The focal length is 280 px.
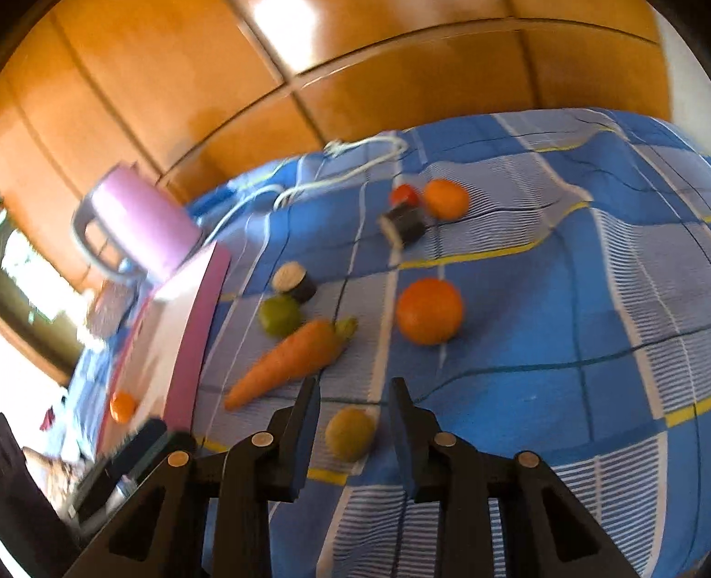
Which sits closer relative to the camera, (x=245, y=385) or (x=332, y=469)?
(x=332, y=469)

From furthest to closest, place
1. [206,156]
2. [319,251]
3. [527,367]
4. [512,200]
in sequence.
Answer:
[206,156] > [319,251] > [512,200] > [527,367]

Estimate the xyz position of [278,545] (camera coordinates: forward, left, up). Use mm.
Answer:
(105, 44, -143)

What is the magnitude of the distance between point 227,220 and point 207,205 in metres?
0.133

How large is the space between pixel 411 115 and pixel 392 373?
0.425 meters

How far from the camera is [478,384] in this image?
0.132 meters

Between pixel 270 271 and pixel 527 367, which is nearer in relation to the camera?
pixel 527 367

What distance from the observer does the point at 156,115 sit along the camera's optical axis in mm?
401

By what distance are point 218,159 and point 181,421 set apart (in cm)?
51.1

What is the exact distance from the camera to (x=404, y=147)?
34.8 centimetres

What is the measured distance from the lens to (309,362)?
172 mm

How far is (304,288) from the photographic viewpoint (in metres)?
0.233

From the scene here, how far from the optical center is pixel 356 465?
0.128 m

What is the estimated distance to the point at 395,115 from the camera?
0.409 metres

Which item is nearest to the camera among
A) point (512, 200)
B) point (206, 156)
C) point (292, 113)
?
point (512, 200)

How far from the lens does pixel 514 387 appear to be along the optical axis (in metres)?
0.121

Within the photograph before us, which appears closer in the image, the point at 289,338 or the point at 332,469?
the point at 332,469

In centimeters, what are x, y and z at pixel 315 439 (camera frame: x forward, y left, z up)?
(14.9, 2.4, -8.8)

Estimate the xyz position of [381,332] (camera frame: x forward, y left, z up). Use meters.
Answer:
(0.187, -0.017, -0.029)

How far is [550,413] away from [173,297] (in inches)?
18.72

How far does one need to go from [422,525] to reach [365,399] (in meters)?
0.081

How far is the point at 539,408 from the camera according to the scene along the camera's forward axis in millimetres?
108

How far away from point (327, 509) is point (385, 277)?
167mm
